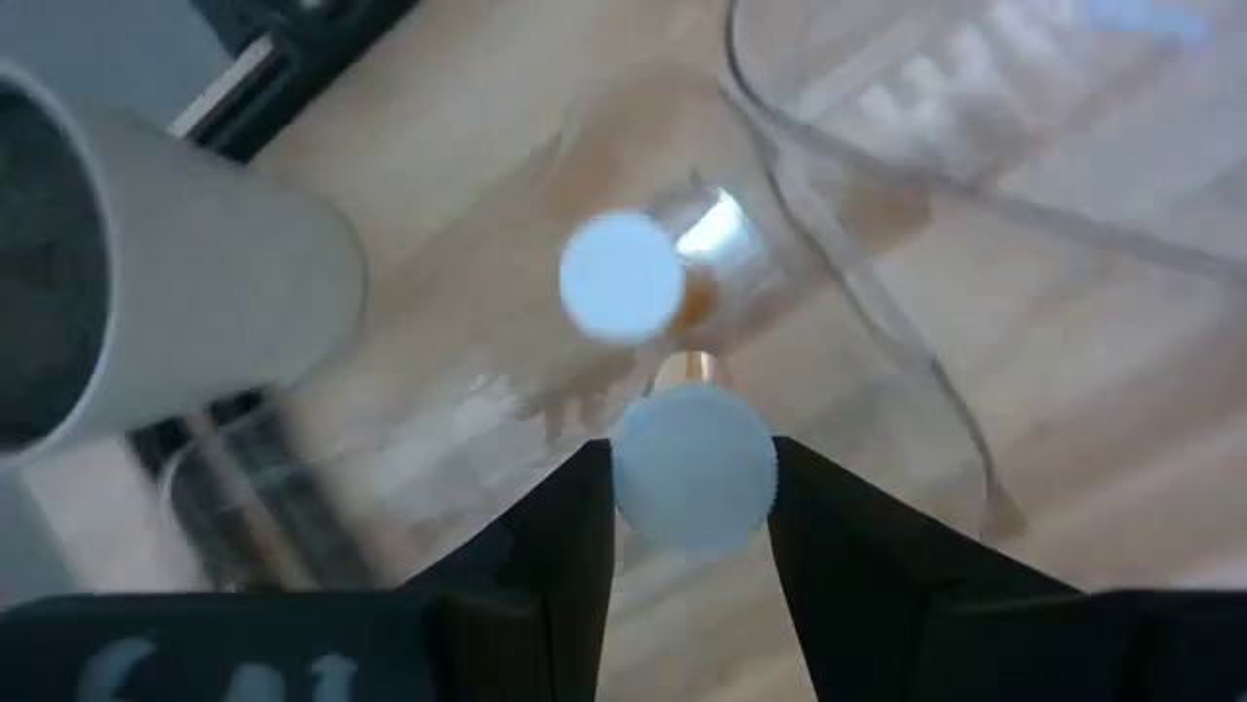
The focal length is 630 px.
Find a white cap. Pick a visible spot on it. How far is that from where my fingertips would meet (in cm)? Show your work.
Where the fingertips would meet: at (687, 467), depth ≈ 11.0 cm
White cap: at (694, 457), depth ≈ 9.9 cm
Ahead = object depth − fingertip depth = 9.9 − 11.0 = -1.1 cm
Right of the fingertips ≈ 0.0 cm
Down from the fingertips ≈ -0.3 cm
Straight-line distance = √(ahead² + right² + down²) = √((-1.1)² + 0.0² + (-0.3)²) = 1.1 cm
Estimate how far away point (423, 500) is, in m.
0.326
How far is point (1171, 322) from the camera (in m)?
0.247
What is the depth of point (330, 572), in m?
0.341
